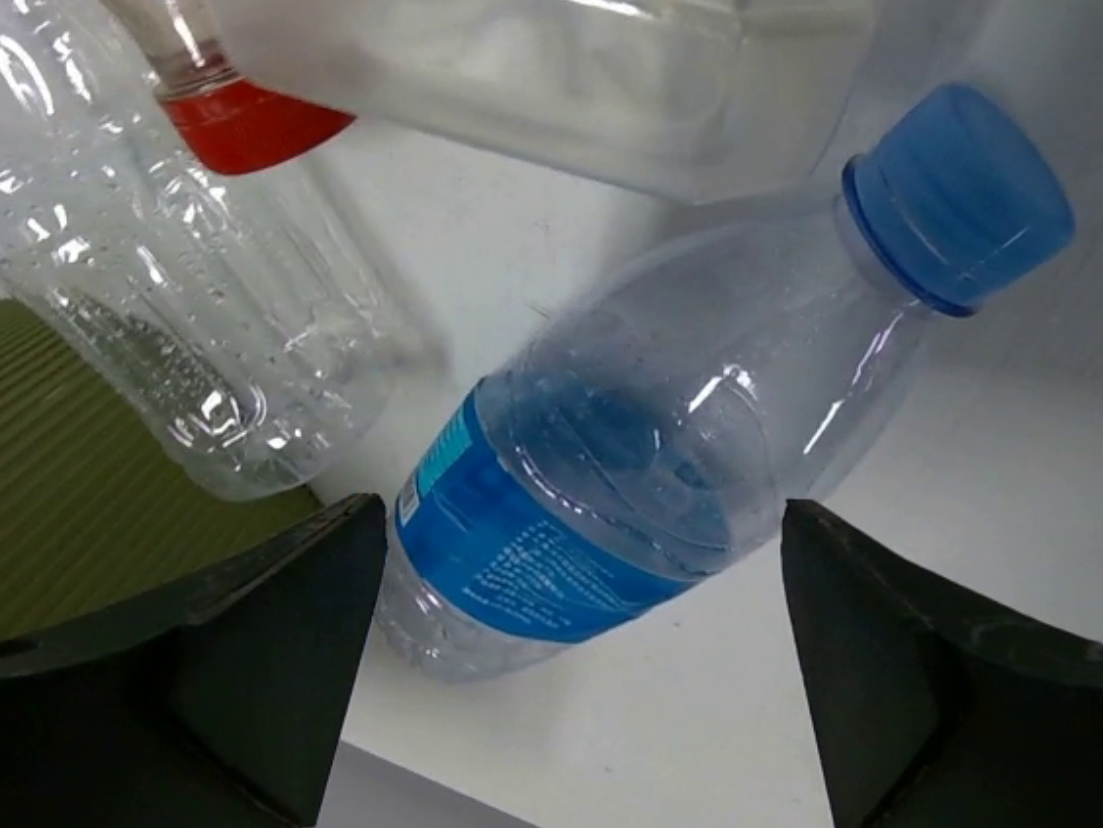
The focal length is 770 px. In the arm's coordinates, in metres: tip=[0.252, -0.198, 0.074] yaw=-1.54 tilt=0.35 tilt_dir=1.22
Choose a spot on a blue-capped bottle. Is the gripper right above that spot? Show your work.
Blue-capped bottle: pixel (628, 459)
Where the gripper would land: (628, 413)
Offset right in the picture ≈ 0.001 m
Offset up in the picture ≈ -0.011 m
Picture right, in the arm's axes = (cos(yaw), sin(yaw)) = (cos(-1.54), sin(-1.54)) = (0.031, -1.000)
Picture up, in the arm's axes = (-sin(yaw), cos(yaw)) = (1.000, 0.031)
Move = offset right × picture right + offset up × picture up = 0.001 × (0.031, -1.000) + (-0.011) × (1.000, 0.031) = (-0.011, -0.001) m
Goal = tip + move = (0.252, -0.198) + (-0.011, -0.001) = (0.241, -0.199) m
Length of the move = √((-0.011)² + (-0.001)²) = 0.011 m
Lined up (within 0.02 m)? 0.011 < 0.02, so yes
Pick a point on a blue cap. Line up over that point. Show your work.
Blue cap: pixel (959, 204)
Where the gripper would land: (628, 413)
Offset right in the picture ≈ 0.052 m
Offset up in the picture ≈ 0.061 m
Picture right, in the arm's axes = (cos(yaw), sin(yaw)) = (cos(-1.54), sin(-1.54)) = (0.031, -1.000)
Picture up, in the arm's axes = (-sin(yaw), cos(yaw)) = (1.000, 0.031)
Move = offset right × picture right + offset up × picture up = 0.052 × (0.031, -1.000) + 0.061 × (1.000, 0.031) = (0.063, -0.050) m
Goal = tip + move = (0.252, -0.198) + (0.063, -0.050) = (0.315, -0.248) m
Length of the move = √(0.063² + (-0.050)²) = 0.080 m
Lined up to begin with (within 0.02 m)? 0.080 ≥ 0.02, so no
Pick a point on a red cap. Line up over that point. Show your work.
Red cap: pixel (241, 128)
Where the gripper would land: (628, 413)
Offset right in the picture ≈ -0.080 m
Offset up in the picture ≈ 0.055 m
Picture right, in the arm's axes = (cos(yaw), sin(yaw)) = (cos(-1.54), sin(-1.54)) = (0.031, -1.000)
Picture up, in the arm's axes = (-sin(yaw), cos(yaw)) = (1.000, 0.031)
Move = offset right × picture right + offset up × picture up = -0.080 × (0.031, -1.000) + 0.055 × (1.000, 0.031) = (0.053, 0.082) m
Goal = tip + move = (0.252, -0.198) + (0.053, 0.082) = (0.305, -0.116) m
Length of the move = √(0.053² + 0.082²) = 0.098 m
Lined up to begin with (within 0.02 m)? 0.098 ≥ 0.02, so no
